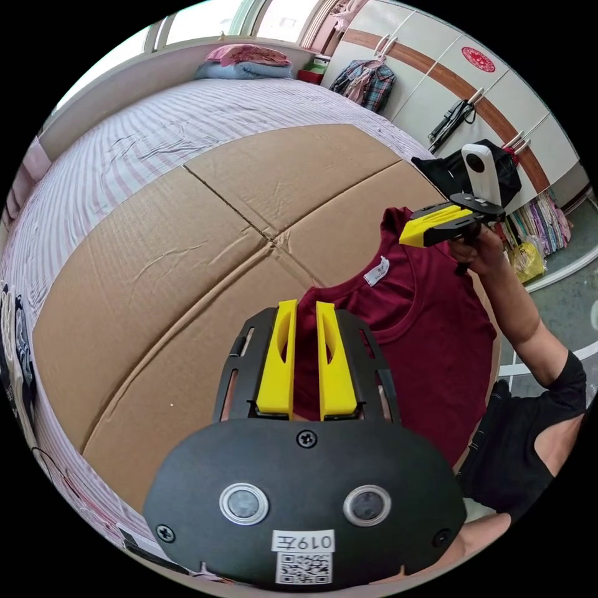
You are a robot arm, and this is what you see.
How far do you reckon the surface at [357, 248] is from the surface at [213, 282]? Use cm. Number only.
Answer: 24.8
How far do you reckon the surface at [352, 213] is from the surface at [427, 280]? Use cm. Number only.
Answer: 21.7
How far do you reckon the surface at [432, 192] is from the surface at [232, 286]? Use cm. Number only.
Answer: 81.7
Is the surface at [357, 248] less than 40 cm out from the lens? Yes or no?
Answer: yes
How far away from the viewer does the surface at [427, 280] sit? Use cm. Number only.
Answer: 32.7
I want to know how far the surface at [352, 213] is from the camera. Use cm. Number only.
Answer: 32.6
